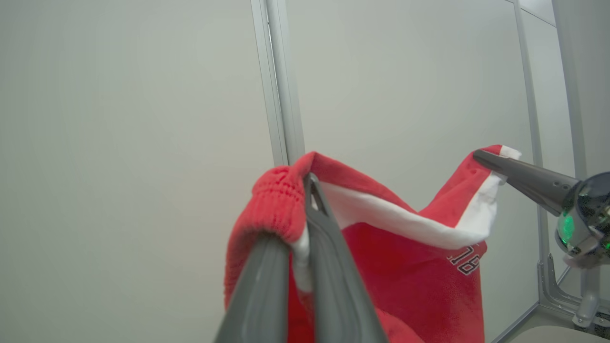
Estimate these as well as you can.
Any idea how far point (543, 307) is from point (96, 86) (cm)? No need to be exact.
142cm
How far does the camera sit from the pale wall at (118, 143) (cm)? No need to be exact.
33cm
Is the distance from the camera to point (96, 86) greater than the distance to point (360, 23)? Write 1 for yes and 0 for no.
0
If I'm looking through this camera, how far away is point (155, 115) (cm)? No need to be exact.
35cm
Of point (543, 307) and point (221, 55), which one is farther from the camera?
Point (543, 307)
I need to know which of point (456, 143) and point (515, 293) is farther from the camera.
Point (515, 293)
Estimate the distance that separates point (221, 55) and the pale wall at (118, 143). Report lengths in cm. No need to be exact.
21cm
